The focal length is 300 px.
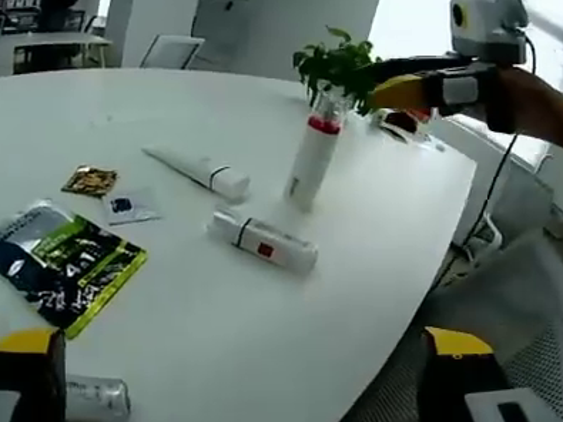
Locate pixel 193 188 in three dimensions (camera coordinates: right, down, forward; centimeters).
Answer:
(-12.0, -3.0, 39.7)

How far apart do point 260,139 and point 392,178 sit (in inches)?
13.08

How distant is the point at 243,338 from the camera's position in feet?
0.765

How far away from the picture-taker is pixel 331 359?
9.43 inches

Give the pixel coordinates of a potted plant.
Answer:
[341, 71]

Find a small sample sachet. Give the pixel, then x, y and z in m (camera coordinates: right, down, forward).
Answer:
(121, 207), at (-0.184, -0.003, 0.315)

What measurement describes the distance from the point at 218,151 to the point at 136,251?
11.60 inches

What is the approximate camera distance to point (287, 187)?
0.430 meters

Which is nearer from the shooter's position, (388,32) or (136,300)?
(136,300)

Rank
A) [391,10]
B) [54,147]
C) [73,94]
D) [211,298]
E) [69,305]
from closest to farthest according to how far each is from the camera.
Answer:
[69,305] < [211,298] < [54,147] < [73,94] < [391,10]

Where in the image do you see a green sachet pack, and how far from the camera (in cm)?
[60, 265], 21.4 cm

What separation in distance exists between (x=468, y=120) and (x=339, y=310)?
2362 mm

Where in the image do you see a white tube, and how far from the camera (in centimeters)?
[197,171], 40.5 centimeters

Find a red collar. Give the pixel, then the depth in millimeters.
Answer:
(324, 124), 374 millimeters

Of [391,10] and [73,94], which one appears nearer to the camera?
[73,94]

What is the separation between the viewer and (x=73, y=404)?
11.5 cm

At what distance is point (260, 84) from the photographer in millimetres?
1270

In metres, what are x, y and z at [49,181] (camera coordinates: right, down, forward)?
(-0.297, -0.035, 0.302)

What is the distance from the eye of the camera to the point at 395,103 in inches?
8.20

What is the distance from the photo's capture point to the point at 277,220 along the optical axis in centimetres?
39.9

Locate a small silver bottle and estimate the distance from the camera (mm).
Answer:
(96, 398), 124 mm

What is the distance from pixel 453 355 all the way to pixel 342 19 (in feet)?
9.601

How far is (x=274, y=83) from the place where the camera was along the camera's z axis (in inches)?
55.57
